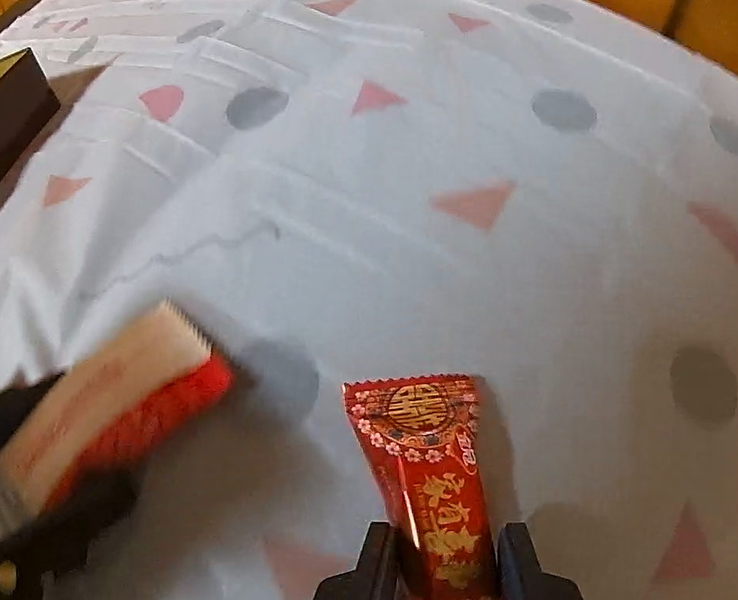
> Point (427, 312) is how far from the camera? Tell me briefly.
The distance from the camera to point (427, 312) is 15.3 cm.
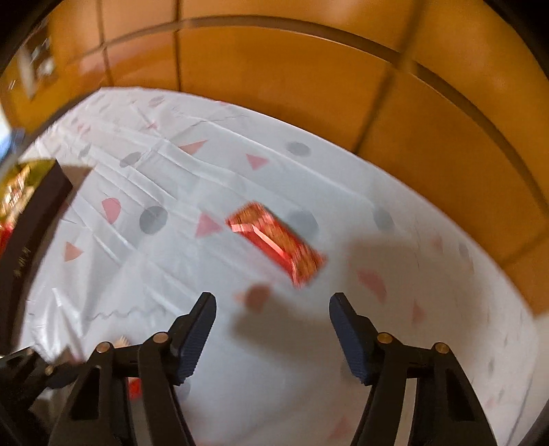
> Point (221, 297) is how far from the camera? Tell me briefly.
The distance from the camera to point (221, 297) is 15.0 cm.
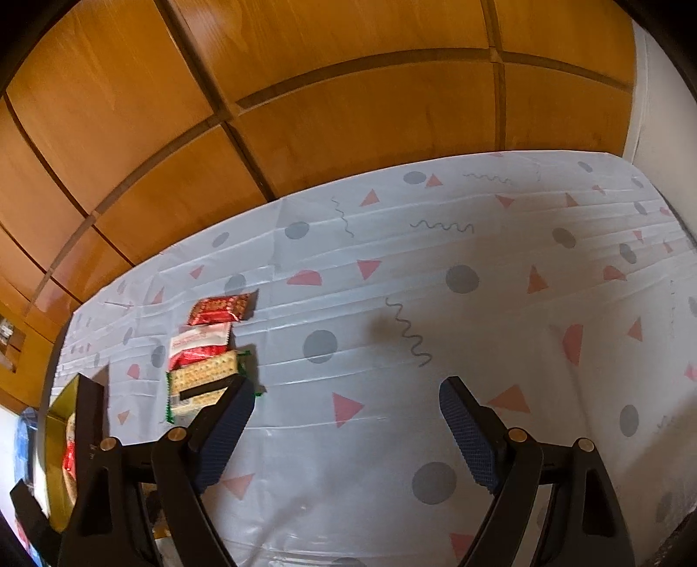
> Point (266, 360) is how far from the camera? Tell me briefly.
The distance from the camera to point (266, 360) is 23.2 cm.
